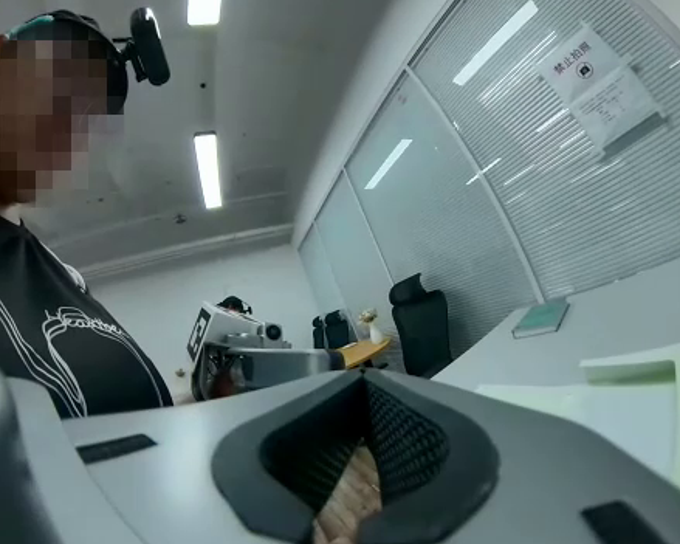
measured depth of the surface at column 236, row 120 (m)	2.66
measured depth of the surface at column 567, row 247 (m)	0.76
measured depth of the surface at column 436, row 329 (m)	1.36
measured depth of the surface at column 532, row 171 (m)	0.81
